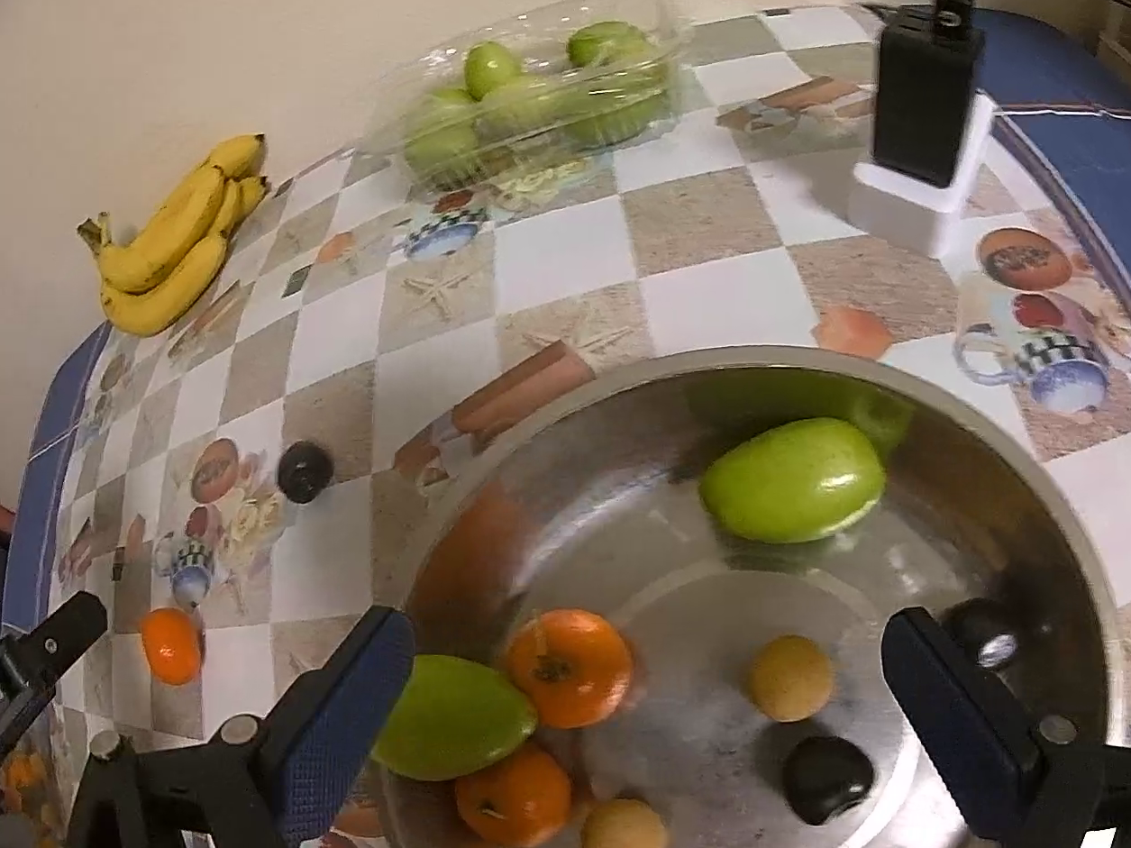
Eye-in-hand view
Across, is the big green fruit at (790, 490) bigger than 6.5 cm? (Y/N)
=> N
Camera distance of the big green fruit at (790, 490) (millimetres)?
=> Looks like 153 mm.
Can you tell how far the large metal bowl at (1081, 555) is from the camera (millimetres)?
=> Roughly 123 mm.
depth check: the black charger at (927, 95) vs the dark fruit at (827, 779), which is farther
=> The black charger, it's more distant.
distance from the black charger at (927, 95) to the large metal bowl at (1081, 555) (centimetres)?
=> Approximately 16.4 cm.
